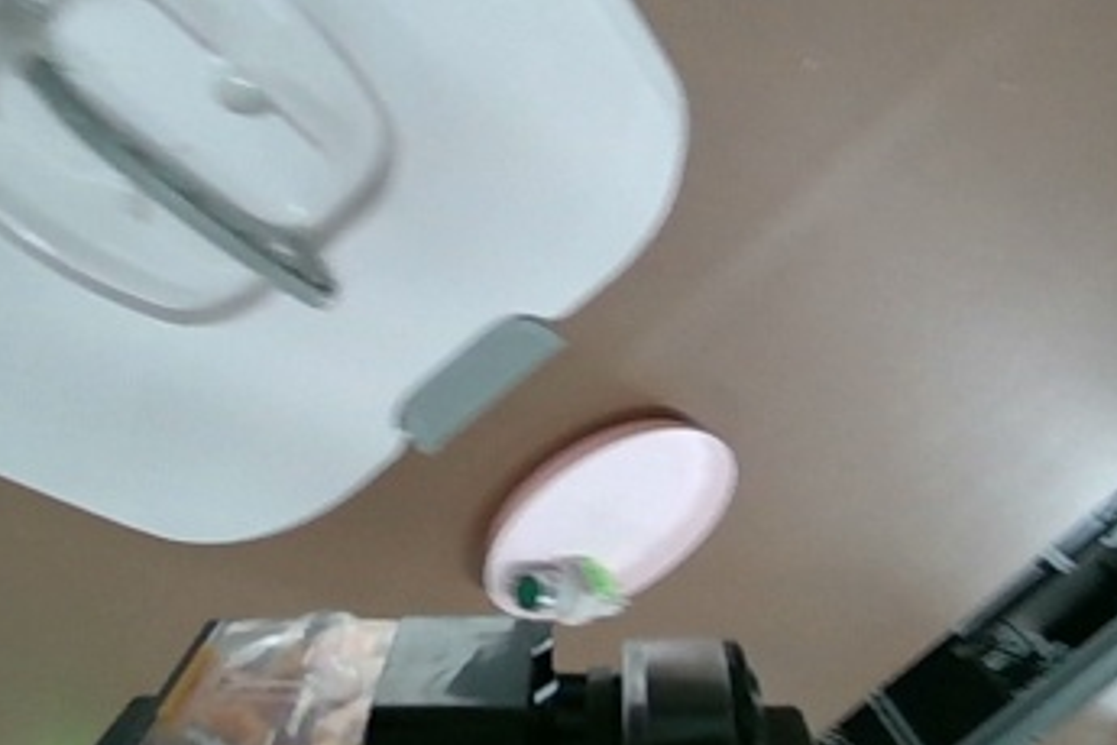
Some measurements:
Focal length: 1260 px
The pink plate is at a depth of 82.6 centimeters.
